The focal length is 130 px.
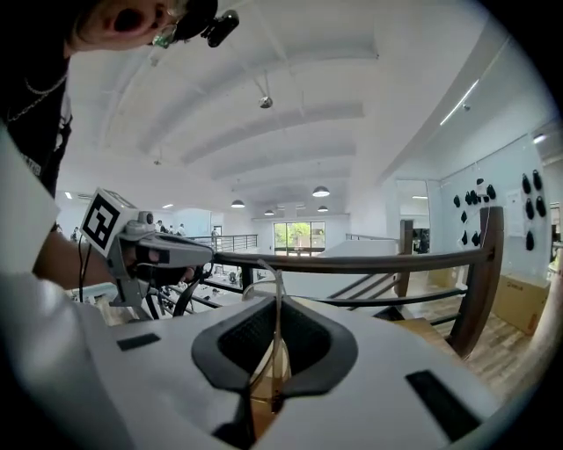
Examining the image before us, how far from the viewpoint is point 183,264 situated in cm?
15.0

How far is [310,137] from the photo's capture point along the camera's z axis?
10.192 feet

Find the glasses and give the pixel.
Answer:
(277, 352)

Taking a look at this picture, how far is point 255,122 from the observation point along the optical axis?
2.59 meters

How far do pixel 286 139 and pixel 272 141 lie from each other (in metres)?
0.39

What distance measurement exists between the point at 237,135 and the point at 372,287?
4.36 m

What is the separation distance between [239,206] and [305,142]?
9.913 ft

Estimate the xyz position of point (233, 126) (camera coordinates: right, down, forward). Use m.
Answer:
(-1.154, -2.467, 2.622)

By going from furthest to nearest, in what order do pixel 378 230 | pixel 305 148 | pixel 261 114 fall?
pixel 305 148 > pixel 378 230 > pixel 261 114

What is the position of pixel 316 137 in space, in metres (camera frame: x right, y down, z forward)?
(0.929, -2.448, 3.095)

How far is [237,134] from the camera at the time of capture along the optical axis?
9.735ft

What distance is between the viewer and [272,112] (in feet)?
7.55

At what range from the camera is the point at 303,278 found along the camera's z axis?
1948 millimetres

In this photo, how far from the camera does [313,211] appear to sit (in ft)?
19.68

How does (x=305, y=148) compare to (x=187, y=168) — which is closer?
(x=305, y=148)

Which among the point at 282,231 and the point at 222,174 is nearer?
the point at 222,174

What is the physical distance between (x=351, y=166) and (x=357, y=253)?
375.7 centimetres

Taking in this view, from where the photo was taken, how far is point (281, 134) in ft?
9.78
